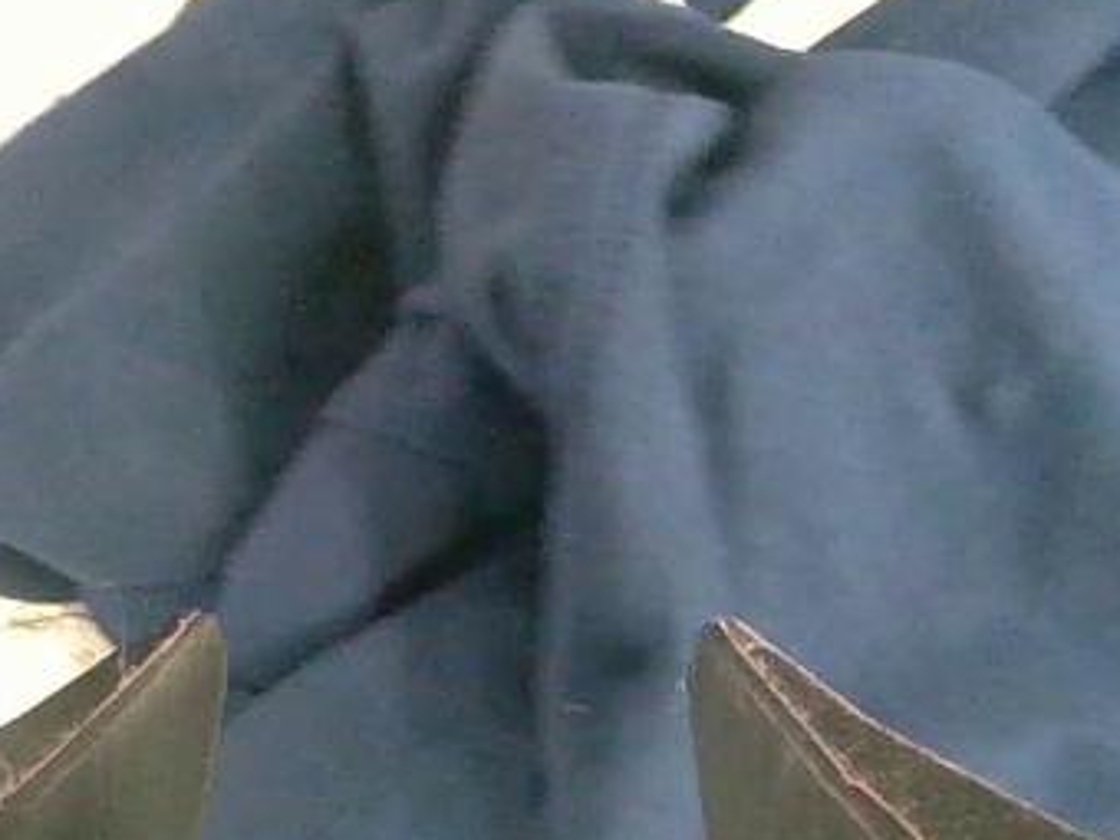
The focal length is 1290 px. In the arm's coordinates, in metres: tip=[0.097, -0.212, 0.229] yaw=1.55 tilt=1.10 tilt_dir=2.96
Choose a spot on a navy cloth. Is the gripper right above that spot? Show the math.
Navy cloth: pixel (476, 324)
Where the gripper would land: (302, 682)
Error right in the picture: about 0.016 m
Error up in the picture: about 0.052 m
Picture right, in the arm's axes = (cos(yaw), sin(yaw)) = (cos(1.55), sin(1.55)) = (0.021, 1.000)
Picture up, in the arm's axes = (-sin(yaw), cos(yaw)) = (-1.000, 0.021)
Move = error right * picture right + error up * picture up = 0.016 * (0.021, 1.000) + 0.052 * (-1.000, 0.021) = (-0.052, 0.017) m
Target = tip + move = (0.097, -0.212) + (-0.052, 0.017) = (0.045, -0.195) m
Length of the move = sqrt((-0.052)^2 + 0.017^2) = 0.055 m
Lined up (within 0.02 m)? 0.055 >= 0.02, so no
